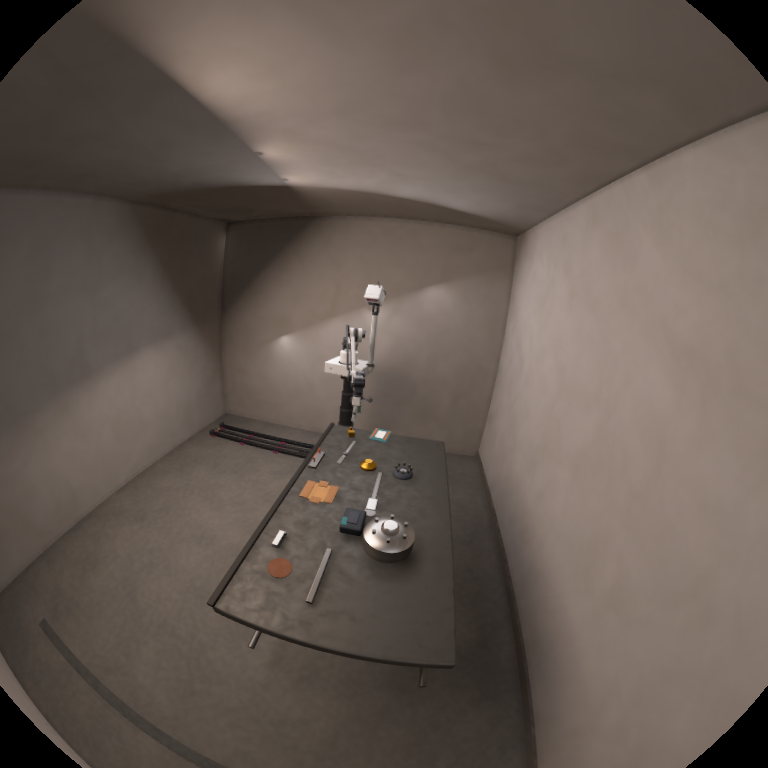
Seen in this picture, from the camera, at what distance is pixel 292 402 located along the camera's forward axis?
355.7cm

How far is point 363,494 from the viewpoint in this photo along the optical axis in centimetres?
146.0

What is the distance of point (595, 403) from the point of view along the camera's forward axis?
1.183m

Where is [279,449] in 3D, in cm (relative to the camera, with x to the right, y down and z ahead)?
(-115.4, 72.3, 305.8)

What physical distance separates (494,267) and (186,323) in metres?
3.406

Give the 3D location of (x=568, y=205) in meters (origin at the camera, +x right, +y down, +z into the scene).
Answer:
(1.237, -1.196, 1.445)

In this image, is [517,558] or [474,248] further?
[474,248]

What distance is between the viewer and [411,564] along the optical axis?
104.3 centimetres

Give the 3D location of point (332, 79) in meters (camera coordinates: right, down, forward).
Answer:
(-0.184, -1.087, 0.633)

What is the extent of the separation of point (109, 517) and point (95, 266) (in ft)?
6.807

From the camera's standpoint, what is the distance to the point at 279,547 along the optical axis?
1.038 m

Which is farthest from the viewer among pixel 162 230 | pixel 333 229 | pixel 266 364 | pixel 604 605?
pixel 266 364

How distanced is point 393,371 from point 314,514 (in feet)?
7.139

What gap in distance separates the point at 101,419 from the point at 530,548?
346.3 cm

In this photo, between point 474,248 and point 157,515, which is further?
point 474,248

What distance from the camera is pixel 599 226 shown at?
1130 millimetres

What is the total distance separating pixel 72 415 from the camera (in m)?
1.377

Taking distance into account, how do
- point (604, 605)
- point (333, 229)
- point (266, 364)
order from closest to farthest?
point (604, 605) → point (333, 229) → point (266, 364)

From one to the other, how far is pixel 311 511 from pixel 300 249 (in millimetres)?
2783

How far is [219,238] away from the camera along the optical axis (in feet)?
9.589

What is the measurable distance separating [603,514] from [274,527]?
1450 mm

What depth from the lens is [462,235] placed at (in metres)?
2.724

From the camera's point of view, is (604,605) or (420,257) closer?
(604,605)
